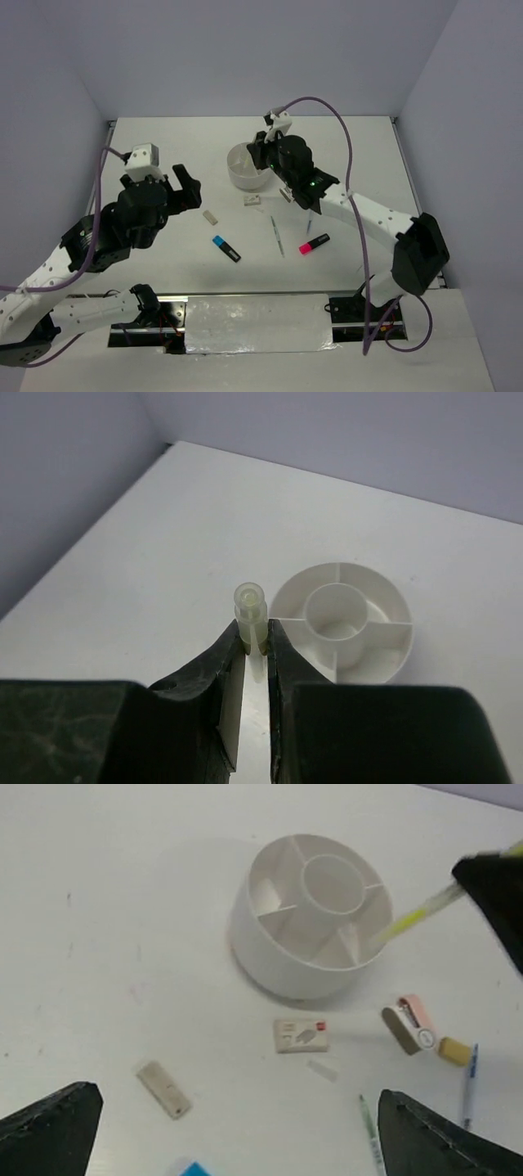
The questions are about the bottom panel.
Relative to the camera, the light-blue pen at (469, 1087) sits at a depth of 57.5 cm.
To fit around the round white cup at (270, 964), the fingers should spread 14.5 cm.
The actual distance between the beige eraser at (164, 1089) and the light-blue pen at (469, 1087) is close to 33.9 cm.
